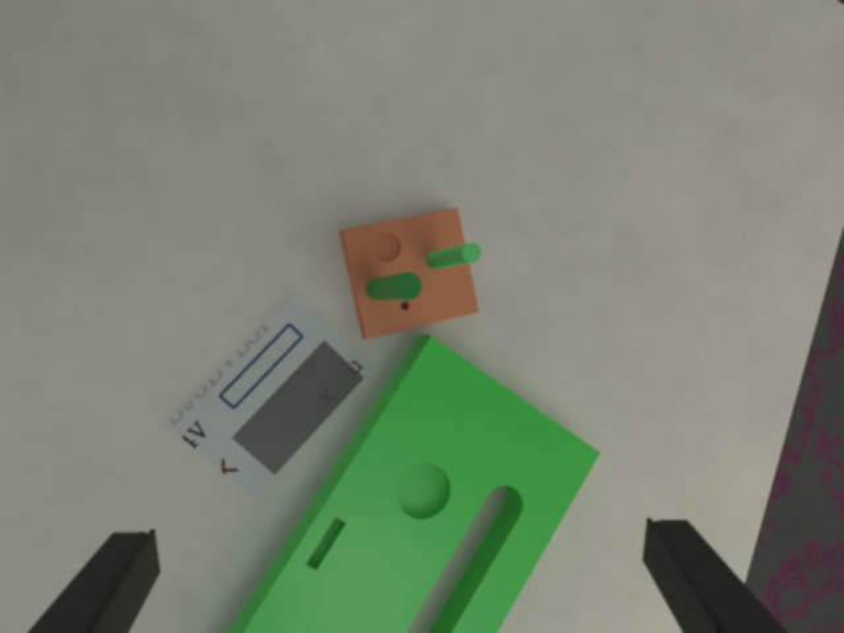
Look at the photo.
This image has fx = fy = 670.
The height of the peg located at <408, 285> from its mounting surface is 58 mm.
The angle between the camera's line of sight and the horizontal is 73°.
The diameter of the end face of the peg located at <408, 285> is 11 mm.
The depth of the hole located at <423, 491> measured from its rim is 6 mm.
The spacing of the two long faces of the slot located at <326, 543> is 6 mm.
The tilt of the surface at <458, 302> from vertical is 90°.
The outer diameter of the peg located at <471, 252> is 9 mm.
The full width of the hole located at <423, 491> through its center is 27 mm.
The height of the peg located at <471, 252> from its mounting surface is 53 mm.
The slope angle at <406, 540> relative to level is 0°.
